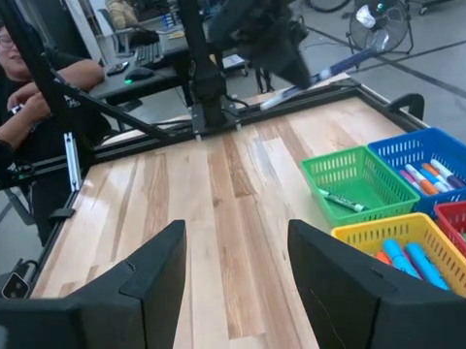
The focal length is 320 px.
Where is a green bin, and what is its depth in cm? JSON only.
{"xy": [349, 173], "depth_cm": 52.8}
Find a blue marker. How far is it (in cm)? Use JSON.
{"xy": [426, 268], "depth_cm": 34.6}
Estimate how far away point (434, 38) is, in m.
3.172
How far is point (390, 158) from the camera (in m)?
0.520
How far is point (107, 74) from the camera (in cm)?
136.5
